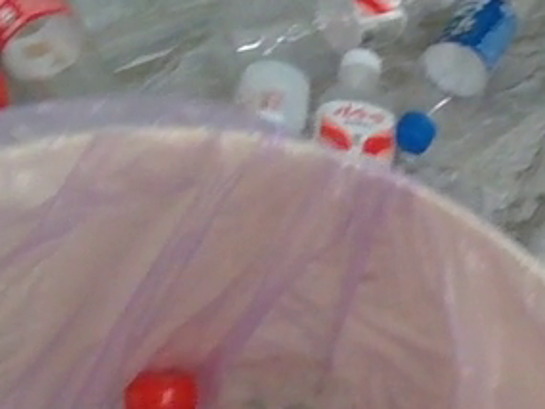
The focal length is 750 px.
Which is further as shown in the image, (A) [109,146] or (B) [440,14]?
(B) [440,14]

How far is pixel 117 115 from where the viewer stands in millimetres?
212

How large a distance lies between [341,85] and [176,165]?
398 mm

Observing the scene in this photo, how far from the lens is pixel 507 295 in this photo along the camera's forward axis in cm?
21.5

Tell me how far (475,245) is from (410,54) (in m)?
0.479

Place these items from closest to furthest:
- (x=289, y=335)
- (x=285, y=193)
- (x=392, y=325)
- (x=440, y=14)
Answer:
(x=285, y=193) < (x=392, y=325) < (x=289, y=335) < (x=440, y=14)

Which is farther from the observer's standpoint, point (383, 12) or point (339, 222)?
point (383, 12)

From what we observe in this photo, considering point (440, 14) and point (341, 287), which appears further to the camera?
point (440, 14)

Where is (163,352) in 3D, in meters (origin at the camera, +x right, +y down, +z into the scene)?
(-0.042, 0.059, 0.312)

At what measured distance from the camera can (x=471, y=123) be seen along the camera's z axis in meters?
0.631

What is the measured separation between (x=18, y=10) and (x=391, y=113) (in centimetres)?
27.4

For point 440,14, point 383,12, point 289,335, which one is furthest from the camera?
point 440,14

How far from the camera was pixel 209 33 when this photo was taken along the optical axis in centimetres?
64.8

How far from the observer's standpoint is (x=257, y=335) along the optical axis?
0.293 meters

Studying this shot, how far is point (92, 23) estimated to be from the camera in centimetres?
63.7

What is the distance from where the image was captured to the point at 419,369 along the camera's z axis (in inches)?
10.04

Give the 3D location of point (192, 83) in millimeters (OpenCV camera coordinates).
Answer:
(-62, -98, 617)

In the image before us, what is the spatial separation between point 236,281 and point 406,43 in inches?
17.99

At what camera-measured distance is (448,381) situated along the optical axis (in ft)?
0.809

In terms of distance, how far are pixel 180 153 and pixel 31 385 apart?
0.383ft

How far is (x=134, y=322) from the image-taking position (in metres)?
0.290

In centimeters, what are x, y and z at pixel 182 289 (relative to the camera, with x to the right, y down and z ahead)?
(-3.1, 3.0, 27.7)

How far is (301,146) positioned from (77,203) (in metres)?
0.066
